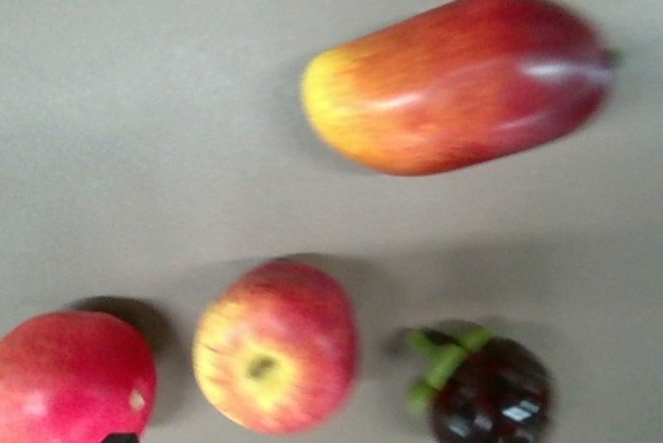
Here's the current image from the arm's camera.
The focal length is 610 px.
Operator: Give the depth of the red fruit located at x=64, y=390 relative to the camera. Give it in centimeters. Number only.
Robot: 25.5
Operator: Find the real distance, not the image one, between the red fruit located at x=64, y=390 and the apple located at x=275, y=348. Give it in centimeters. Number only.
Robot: 9.4
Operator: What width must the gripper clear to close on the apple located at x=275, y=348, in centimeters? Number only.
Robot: 7.4
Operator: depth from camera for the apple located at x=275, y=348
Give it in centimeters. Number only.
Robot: 24.5
